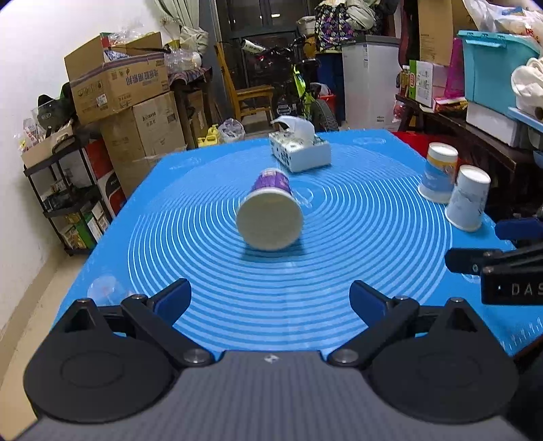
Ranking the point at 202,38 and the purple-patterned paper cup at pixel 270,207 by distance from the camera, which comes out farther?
point at 202,38
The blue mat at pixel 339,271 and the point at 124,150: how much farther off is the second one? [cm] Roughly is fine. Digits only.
73
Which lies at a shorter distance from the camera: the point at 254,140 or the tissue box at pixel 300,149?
tissue box at pixel 300,149
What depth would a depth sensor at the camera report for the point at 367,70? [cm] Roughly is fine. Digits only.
130
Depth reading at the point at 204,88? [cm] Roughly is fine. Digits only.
173
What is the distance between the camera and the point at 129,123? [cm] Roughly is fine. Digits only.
93
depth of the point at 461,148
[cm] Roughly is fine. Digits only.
86
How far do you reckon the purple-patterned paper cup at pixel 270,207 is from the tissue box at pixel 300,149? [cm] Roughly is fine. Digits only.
22
